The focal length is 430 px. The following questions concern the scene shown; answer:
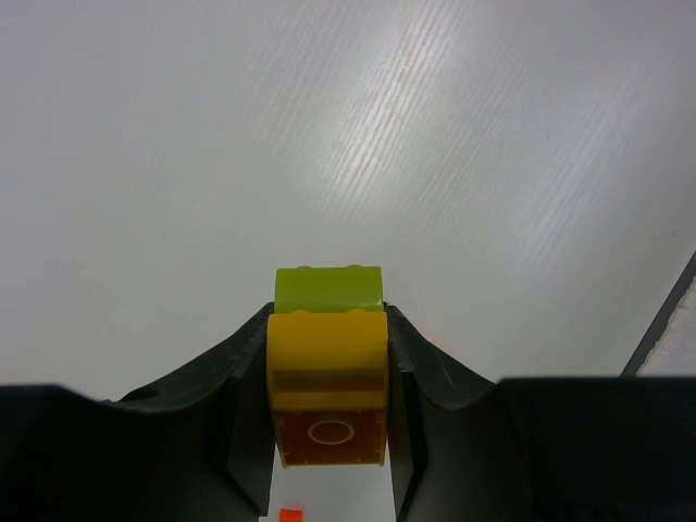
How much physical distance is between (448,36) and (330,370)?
0.247m

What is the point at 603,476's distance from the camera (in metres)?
0.029

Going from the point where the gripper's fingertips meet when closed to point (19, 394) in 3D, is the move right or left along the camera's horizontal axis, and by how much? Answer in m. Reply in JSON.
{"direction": "left", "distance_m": 0.020}

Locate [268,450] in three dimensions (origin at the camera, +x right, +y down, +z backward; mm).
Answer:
(-22, 50, -112)

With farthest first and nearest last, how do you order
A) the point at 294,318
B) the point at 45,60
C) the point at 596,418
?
the point at 45,60
the point at 294,318
the point at 596,418

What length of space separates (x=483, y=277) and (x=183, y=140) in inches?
8.57

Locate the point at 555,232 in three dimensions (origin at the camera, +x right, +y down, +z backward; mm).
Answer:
(135, -19, -281)

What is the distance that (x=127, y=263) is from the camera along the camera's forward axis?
11.17 inches

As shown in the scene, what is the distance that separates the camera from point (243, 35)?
272 mm

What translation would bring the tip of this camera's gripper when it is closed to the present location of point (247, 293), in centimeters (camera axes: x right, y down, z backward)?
(-6.3, 0.3, -13.6)

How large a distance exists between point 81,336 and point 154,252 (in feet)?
0.256

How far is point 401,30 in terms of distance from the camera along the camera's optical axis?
0.272 m

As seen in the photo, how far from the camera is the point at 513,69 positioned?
27.3 cm

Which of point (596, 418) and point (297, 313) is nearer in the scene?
point (596, 418)

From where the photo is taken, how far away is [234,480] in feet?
0.261

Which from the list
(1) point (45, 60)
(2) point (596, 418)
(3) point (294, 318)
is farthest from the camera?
(1) point (45, 60)

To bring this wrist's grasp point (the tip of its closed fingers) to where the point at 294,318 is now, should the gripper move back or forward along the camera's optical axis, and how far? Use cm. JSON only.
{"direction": "back", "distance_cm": 3.5}

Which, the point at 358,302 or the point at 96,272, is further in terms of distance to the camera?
the point at 96,272

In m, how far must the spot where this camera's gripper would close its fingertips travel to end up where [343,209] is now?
0.142

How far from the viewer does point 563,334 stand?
0.287 metres

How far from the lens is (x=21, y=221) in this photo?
11.09 inches

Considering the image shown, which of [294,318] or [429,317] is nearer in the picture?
[294,318]

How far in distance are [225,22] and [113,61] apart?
0.077 metres

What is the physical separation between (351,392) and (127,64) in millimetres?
272

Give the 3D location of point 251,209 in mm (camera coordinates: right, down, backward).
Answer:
(-66, -34, -281)

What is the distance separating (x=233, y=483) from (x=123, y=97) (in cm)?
27.7

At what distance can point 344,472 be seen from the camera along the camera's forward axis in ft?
0.969
